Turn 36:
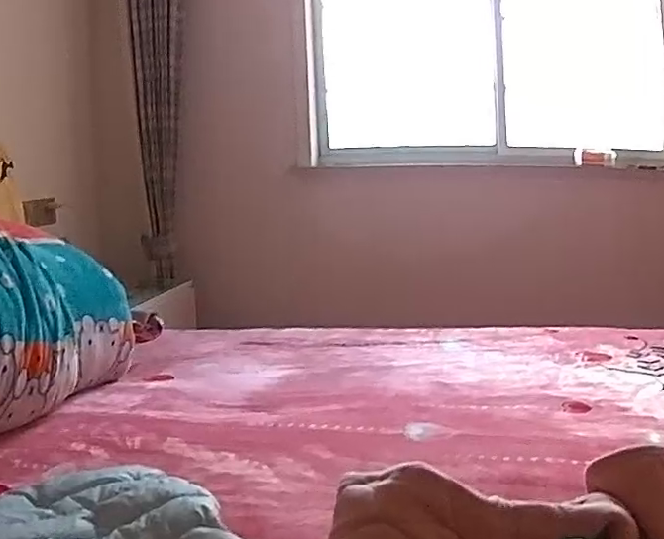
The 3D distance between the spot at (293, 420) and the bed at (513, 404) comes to 1.1 ft.
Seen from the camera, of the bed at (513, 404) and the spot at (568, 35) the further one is the spot at (568, 35).
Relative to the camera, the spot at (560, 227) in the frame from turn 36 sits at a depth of 7.9 ft.
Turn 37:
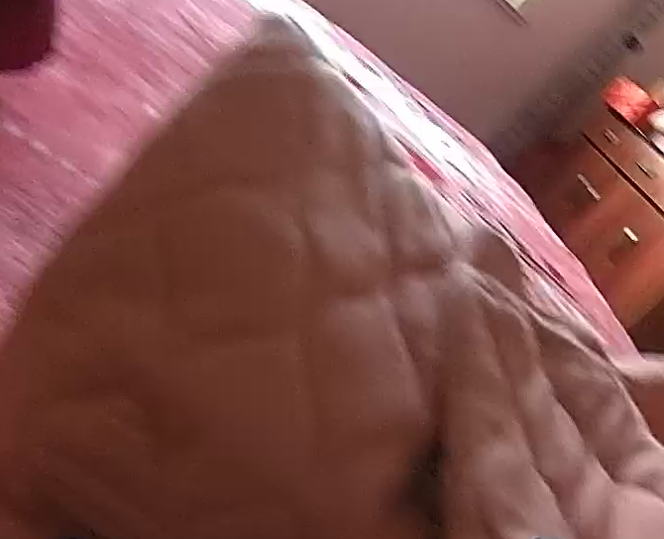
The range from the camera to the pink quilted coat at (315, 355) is 0.5 ft.
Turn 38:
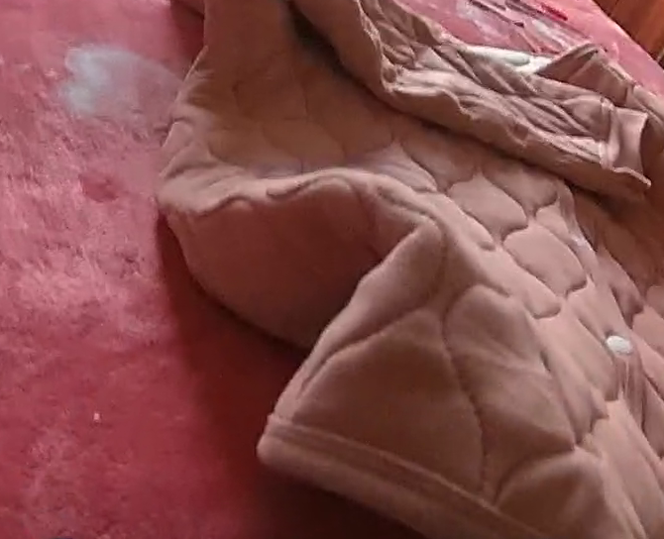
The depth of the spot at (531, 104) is 1.6 ft.
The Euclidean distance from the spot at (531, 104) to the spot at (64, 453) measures 1.3 ft.
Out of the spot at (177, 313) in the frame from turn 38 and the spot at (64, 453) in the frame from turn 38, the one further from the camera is the spot at (177, 313) in the frame from turn 38.
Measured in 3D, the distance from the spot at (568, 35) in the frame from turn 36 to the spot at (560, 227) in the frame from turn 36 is 2.2 ft.
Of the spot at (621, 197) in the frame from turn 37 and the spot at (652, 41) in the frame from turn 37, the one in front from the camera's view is the spot at (621, 197) in the frame from turn 37.
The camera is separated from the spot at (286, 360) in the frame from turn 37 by 0.5 ft.
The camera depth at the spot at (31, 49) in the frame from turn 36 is 7.3 ft.
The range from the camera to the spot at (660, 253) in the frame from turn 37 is 5.9 ft.
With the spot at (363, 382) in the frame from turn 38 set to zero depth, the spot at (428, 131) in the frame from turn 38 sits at 0.8 ft.
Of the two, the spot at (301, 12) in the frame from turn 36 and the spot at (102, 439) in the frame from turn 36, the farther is the spot at (301, 12) in the frame from turn 36.
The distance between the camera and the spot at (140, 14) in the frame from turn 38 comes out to 1.5 ft.
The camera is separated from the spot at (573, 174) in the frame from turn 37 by 7.3 ft.
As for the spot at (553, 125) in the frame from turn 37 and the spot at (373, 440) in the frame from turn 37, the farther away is the spot at (553, 125) in the frame from turn 37.
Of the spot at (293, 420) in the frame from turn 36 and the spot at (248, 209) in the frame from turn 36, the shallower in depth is the spot at (293, 420) in the frame from turn 36.
